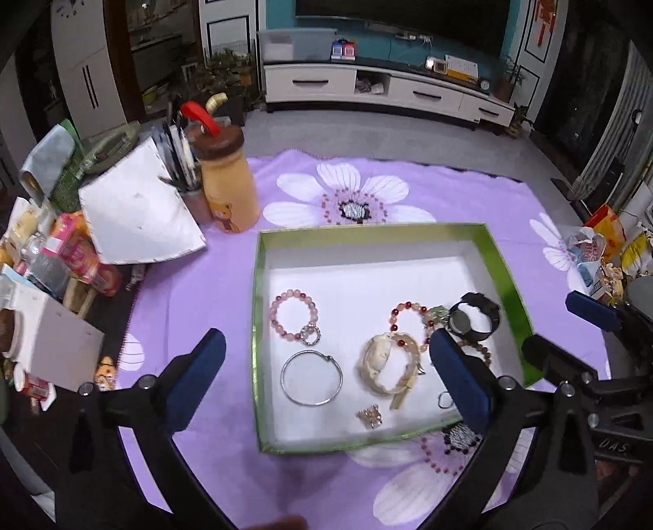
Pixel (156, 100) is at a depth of 202.3 centimeters.
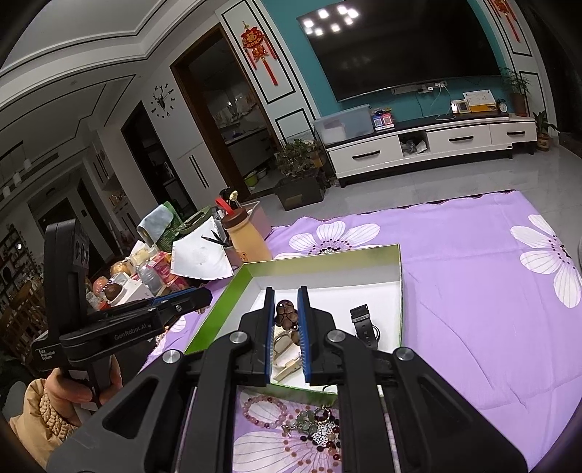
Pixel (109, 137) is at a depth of 260.1 centimeters.
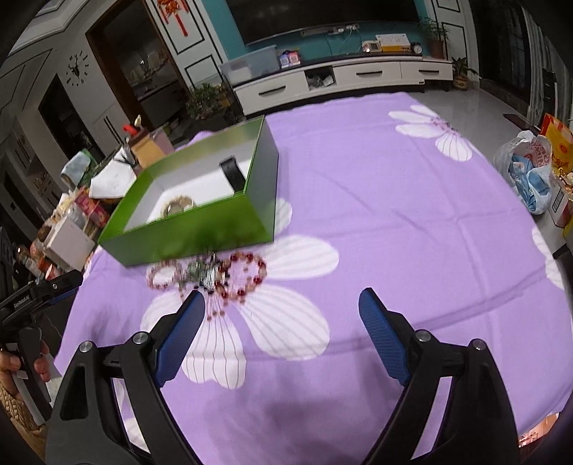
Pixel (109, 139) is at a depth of 207.1 centimeters.
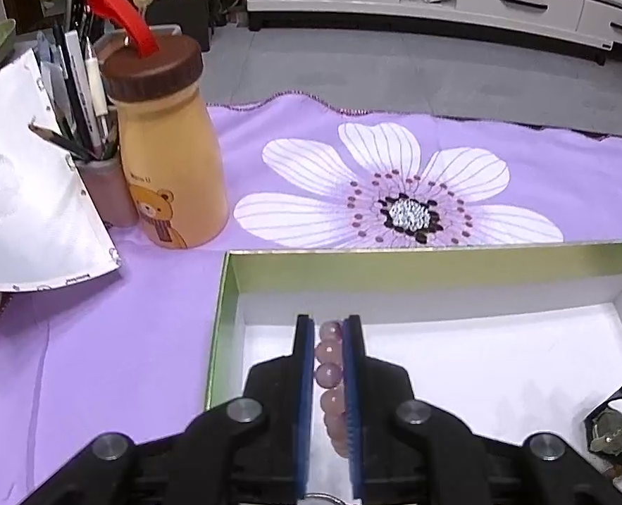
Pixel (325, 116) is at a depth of 41.1 centimeters.
